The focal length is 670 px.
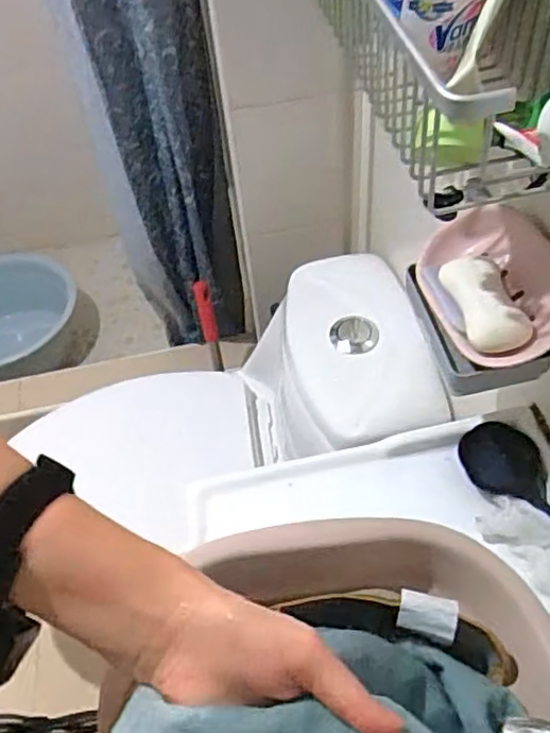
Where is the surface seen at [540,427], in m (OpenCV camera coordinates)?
(0.240, 0.054, 0.603)

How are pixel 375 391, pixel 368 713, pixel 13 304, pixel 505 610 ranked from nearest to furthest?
pixel 368 713
pixel 505 610
pixel 375 391
pixel 13 304

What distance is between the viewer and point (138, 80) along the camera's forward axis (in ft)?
3.376

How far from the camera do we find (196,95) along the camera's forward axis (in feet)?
3.440

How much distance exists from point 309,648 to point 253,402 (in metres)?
0.914

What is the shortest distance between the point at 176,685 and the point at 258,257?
1.116 meters

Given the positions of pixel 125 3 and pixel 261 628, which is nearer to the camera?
pixel 261 628

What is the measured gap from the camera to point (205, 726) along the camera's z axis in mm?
322

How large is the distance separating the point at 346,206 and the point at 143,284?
53.4 centimetres

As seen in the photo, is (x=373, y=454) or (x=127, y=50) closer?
(x=373, y=454)

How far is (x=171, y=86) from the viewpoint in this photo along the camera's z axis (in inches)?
40.61

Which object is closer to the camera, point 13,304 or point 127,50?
point 127,50

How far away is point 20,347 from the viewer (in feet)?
6.508

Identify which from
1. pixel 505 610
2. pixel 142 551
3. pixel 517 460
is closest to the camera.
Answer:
pixel 142 551

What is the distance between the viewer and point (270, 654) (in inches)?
12.72

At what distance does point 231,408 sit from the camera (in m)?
1.228

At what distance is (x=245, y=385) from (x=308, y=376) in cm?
29.4

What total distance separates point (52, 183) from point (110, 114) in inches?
49.11

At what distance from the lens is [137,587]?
0.347 meters

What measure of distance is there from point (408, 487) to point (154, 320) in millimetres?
1508

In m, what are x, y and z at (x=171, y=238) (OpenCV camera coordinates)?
(-0.201, -0.250, 1.303)

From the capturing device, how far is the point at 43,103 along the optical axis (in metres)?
1.960

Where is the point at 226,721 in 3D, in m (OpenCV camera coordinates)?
(-0.022, 0.161, 0.323)
